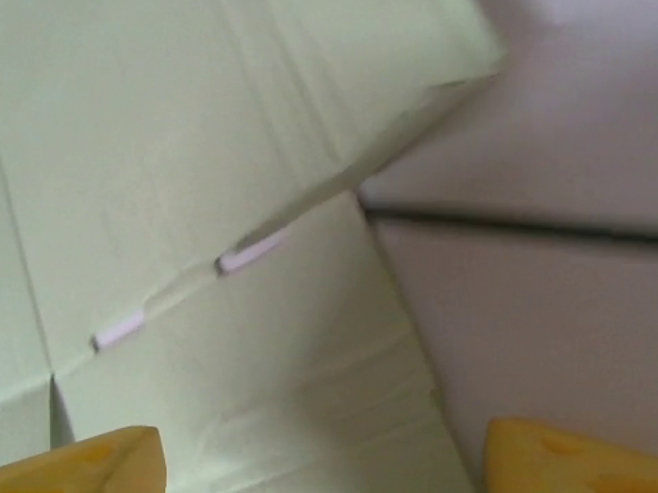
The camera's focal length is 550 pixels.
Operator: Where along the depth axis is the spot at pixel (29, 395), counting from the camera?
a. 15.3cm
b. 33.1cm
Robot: a.
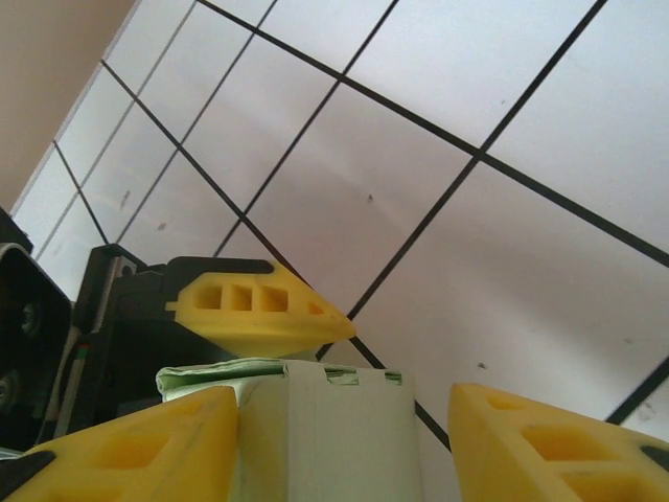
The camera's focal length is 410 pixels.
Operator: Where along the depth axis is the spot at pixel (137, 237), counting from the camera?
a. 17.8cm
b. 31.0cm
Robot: b.
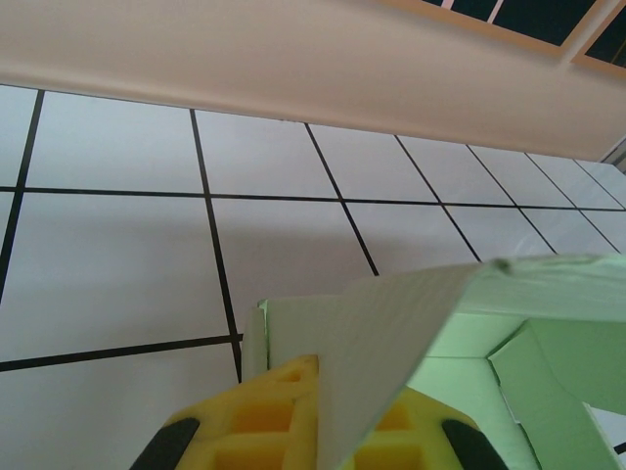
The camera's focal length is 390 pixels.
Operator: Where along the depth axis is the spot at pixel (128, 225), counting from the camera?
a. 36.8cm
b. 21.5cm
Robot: b.
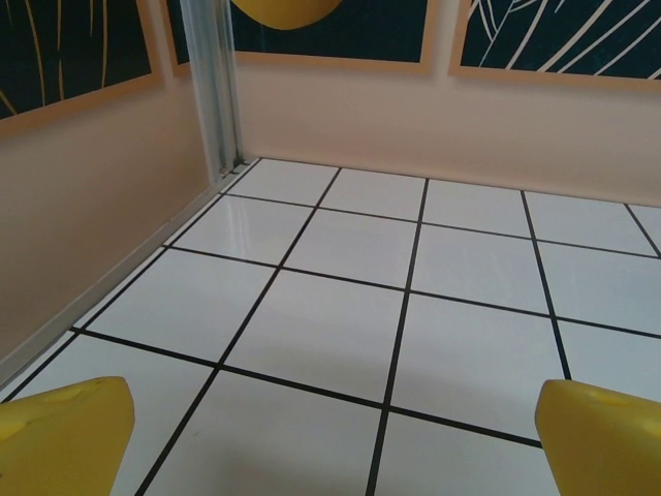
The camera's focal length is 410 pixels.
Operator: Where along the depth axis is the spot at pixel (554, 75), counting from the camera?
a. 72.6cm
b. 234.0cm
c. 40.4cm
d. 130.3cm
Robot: c.
